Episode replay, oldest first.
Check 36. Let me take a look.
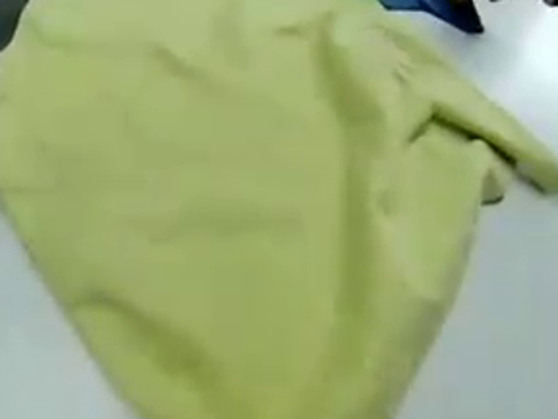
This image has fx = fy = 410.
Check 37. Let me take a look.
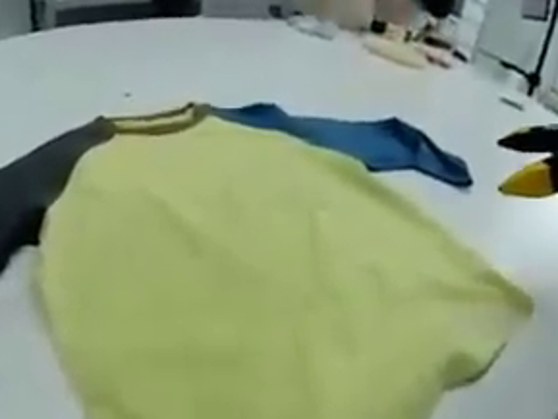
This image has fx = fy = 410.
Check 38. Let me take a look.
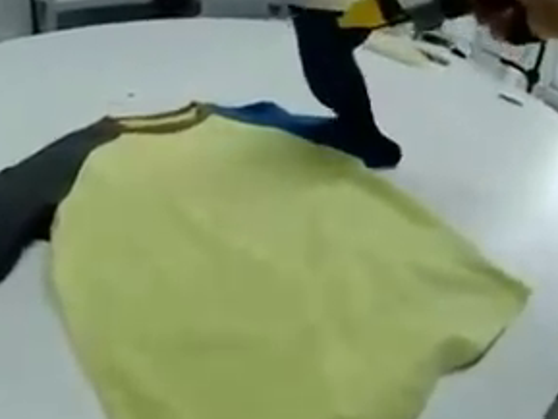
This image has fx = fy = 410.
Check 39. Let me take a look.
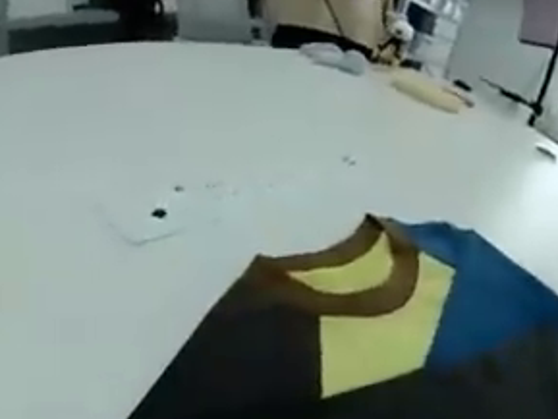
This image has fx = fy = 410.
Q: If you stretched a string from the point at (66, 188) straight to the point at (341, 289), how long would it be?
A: Roughly 0.196 metres.
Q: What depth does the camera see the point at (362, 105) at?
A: Roughly 0.681 metres.
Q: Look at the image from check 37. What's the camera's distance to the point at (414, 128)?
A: Roughly 0.576 metres.
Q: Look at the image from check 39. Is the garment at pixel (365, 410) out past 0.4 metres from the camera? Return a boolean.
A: False
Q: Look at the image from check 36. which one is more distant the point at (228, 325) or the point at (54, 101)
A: The point at (54, 101).
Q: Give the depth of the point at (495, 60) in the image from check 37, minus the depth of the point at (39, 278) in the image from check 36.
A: 1.743 metres.
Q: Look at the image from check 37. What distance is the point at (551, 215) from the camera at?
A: Roughly 0.544 metres.
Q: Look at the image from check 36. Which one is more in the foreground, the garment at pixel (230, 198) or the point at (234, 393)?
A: The point at (234, 393).
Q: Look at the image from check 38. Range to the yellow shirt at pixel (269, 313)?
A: Roughly 0.261 metres.
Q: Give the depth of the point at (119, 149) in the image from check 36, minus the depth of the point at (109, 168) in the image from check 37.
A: -0.174 metres.
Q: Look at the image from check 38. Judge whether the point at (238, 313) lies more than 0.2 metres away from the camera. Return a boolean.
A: True
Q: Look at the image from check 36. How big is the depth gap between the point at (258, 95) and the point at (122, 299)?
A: Roughly 0.084 metres.
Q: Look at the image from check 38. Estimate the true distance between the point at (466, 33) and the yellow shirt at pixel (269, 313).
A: Roughly 4.651 metres.
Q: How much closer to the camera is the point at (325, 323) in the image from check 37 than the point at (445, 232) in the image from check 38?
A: 0.138 metres.
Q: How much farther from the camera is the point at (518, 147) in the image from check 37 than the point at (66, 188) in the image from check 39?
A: 0.127 metres.
